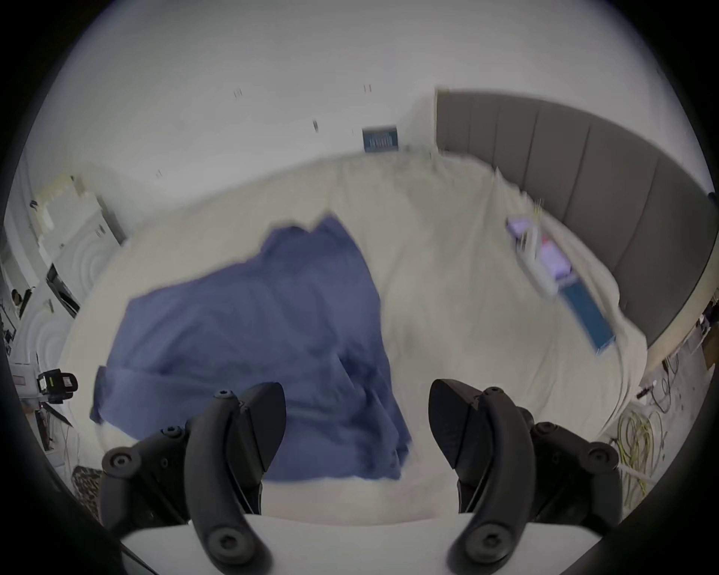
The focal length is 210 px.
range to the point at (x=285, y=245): 15 in
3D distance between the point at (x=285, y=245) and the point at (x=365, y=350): 10 in
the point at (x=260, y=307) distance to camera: 11 in
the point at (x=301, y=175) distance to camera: 29 in
